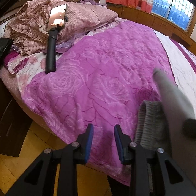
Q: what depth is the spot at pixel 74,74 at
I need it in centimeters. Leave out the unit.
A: 19.0
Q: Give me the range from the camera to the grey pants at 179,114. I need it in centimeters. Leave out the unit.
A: 8.1
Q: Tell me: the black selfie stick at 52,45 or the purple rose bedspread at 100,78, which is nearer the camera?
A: purple rose bedspread
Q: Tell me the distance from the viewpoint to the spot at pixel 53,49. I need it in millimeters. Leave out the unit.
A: 225
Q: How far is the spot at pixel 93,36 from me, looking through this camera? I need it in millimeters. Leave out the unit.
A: 367
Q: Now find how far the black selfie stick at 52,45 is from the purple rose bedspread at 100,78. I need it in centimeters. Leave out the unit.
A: 19.0
